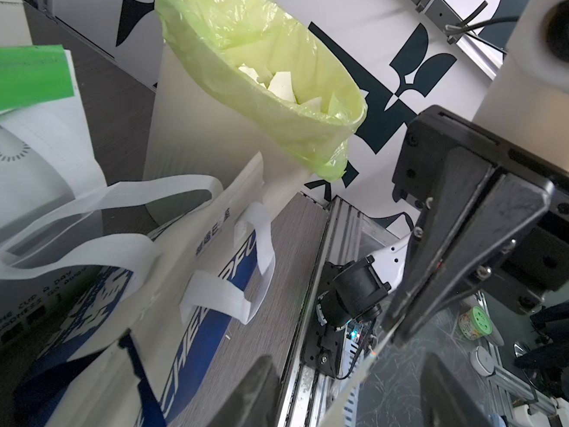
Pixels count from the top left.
Can you tell me which is farther away, the surface at column 251, row 60 or the surface at column 196, row 422?
surface at column 251, row 60
Compute the depth of the surface at column 325, row 126 in camera coordinates. (in inches)
12.7
Measure the straight-line distance from the surface at column 463, row 159 to the surface at column 138, row 405. (in inches)
9.3
Which object has the greater depth, the surface at column 466, row 373 or the surface at column 138, row 405?
surface at column 466, row 373
Say the depth of the surface at column 463, row 159. (in inches)
4.5
How far off is the surface at column 182, row 186 from whoever took this picture, in inches?
11.4
What's the spatial distance between the surface at column 466, row 373 and the surface at column 325, row 126, in inches?
25.2
